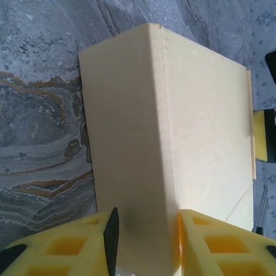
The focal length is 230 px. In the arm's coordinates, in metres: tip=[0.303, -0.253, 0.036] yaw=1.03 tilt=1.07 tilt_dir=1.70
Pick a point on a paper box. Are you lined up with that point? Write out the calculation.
Paper box: pixel (184, 115)
Where the gripper would land if lowered straight down: (144, 223)
Gap right in the image ≈ 0.007 m
Gap up in the image ≈ 0.045 m
Image right, in the arm's axes = (cos(yaw), sin(yaw)) = (cos(1.03), sin(1.03)) = (0.515, 0.857)
Image up, in the arm's axes = (-sin(yaw), cos(yaw)) = (-0.857, 0.515)
Move = gap right × image right + gap up × image up = 0.007 × (0.515, 0.857) + 0.045 × (-0.857, 0.515) = (-0.035, 0.029) m
New position = tip + move = (0.303, -0.253) + (-0.035, 0.029) = (0.268, -0.224) m
Distance to move = √((-0.035)² + 0.029²) = 0.045 m
Lined up (within 0.02 m)? 0.045 ≥ 0.02, so no
